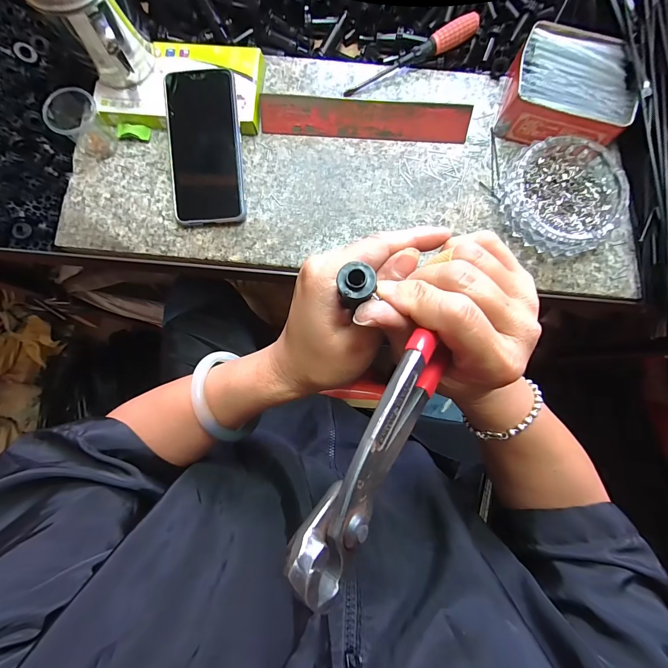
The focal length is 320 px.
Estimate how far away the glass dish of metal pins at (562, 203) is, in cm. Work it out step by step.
Edges: (495, 194), (629, 194)
Physical span across the view ≈ 14.2 cm
Span in the image = 629 − 495 = 134 px
Depth = focal length × physical span ÷ span in the image = 320 × 14.2 ÷ 134 = 33.9 cm
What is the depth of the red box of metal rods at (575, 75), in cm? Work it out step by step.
Edges: (501, 102), (638, 101)
Physical span across the view ≈ 14.8 cm
Span in the image = √((638 − 501)² + (102 − 101)²) = 137 px
Depth = focal length × physical span ÷ span in the image = 320 × 14.8 ÷ 137 = 34.6 cm
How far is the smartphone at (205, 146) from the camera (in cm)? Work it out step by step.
Edges: (199, 70), (212, 224)
Physical span across the view ≈ 16.3 cm
Span in the image = √((212 − 199)² + (224 − 70)²) = 155 px
Depth = focal length × physical span ÷ span in the image = 320 × 16.3 ÷ 155 = 33.7 cm
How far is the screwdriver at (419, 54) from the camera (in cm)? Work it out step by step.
Edges: (345, 97), (479, 14)
Physical span across the view ≈ 17.7 cm
Span in the image = √((479 − 345)² + (97 − 14)²) = 158 px
Depth = focal length × physical span ÷ span in the image = 320 × 17.7 ÷ 158 = 35.8 cm
